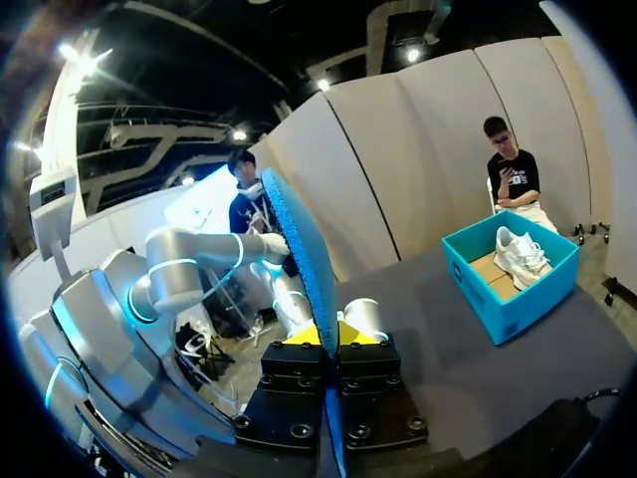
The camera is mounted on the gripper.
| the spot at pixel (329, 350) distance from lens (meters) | 0.09 |
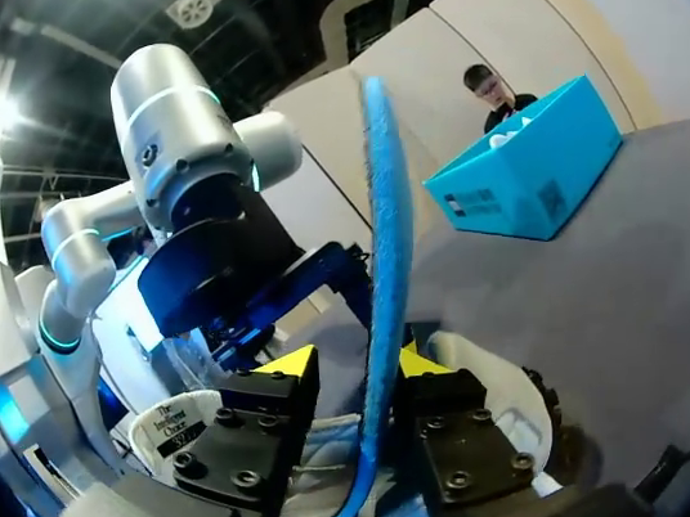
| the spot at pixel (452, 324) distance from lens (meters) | 0.32 |
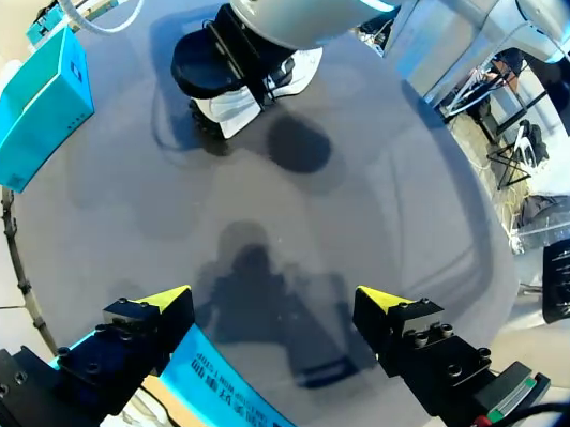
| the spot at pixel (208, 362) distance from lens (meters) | 0.23 |
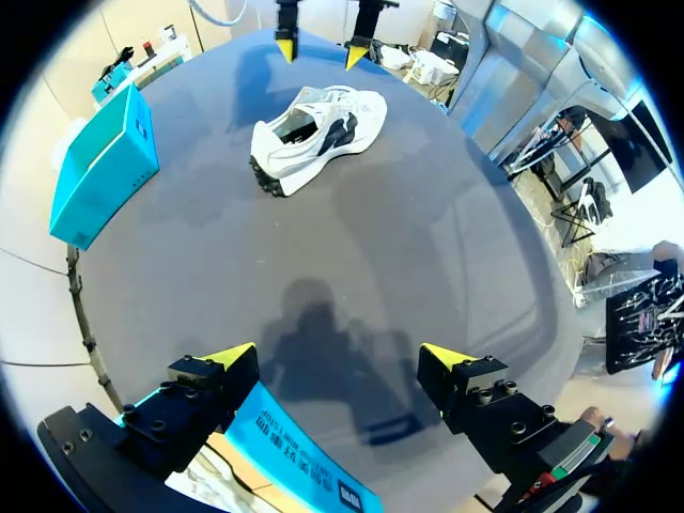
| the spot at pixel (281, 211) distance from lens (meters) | 0.34 |
